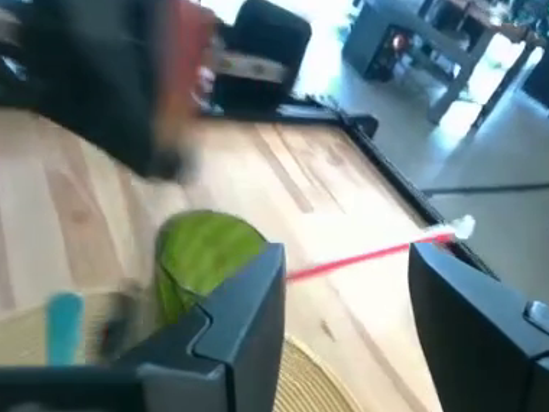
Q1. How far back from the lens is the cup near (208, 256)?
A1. It's roughly 14.7 inches from the lens.

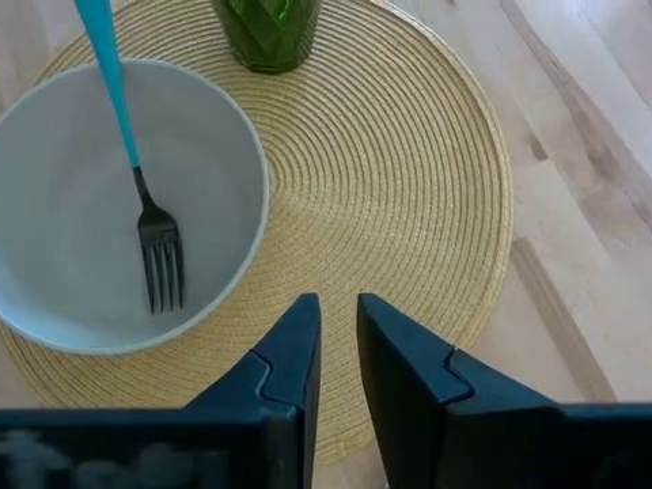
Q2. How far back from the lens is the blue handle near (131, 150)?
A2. It's roughly 10.4 inches from the lens.

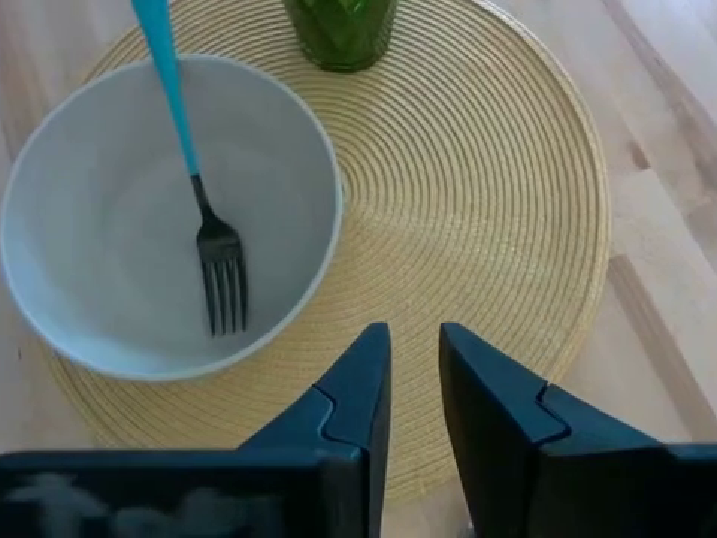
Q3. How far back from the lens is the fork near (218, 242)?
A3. It's roughly 11.7 inches from the lens.

